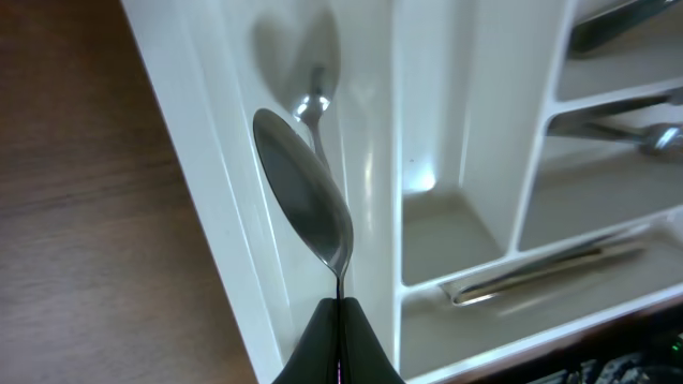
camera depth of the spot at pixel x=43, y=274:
8 inches
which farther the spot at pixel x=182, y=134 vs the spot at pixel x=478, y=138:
The spot at pixel x=478, y=138
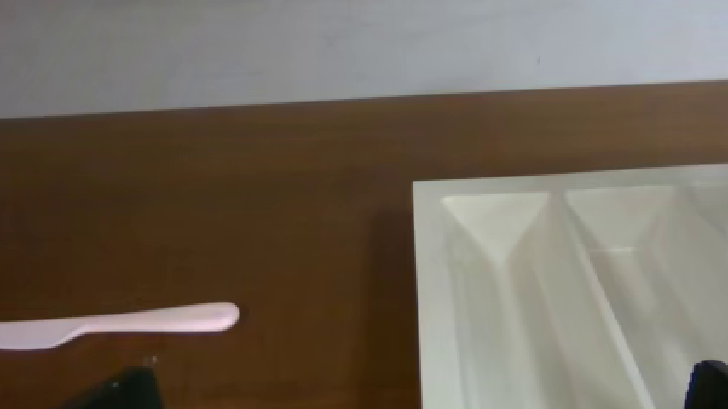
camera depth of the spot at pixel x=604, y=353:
11 inches
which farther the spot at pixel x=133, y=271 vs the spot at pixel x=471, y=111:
The spot at pixel x=471, y=111
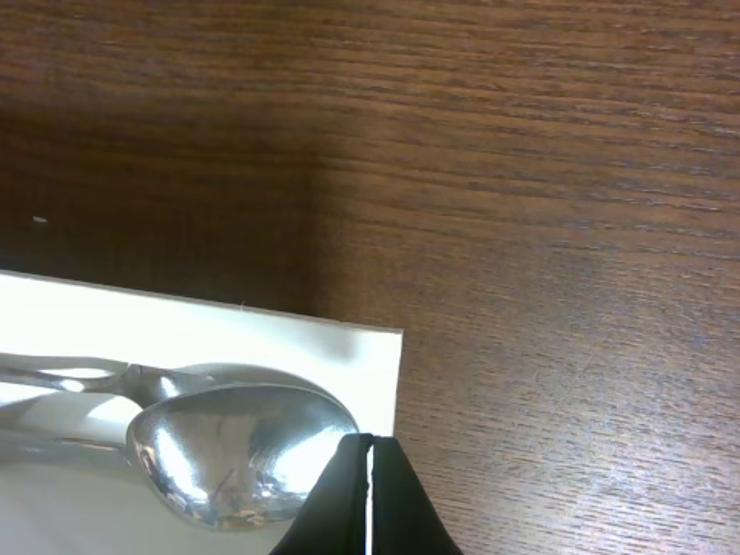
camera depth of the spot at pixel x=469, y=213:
6 inches
